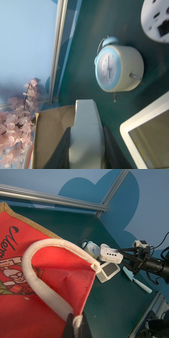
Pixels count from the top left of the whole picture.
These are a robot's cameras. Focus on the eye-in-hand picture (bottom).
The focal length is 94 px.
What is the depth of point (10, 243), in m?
0.198
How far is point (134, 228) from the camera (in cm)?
64.9
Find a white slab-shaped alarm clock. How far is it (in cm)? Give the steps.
Position in the image: (109, 256)
Edge pixels: (100, 253), (123, 257)
Size in the image = √((123 - 100)² + (257 - 253)²) = 23 px
Real size ≈ 9.0 cm
Distance from the camera = focal length · real size / size in the image = 94 · 9.0 / 23 = 36.8 cm
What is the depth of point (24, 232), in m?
0.203
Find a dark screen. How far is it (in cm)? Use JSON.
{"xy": [108, 270], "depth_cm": 45.7}
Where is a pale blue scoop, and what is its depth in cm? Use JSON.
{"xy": [137, 282], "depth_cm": 56.6}
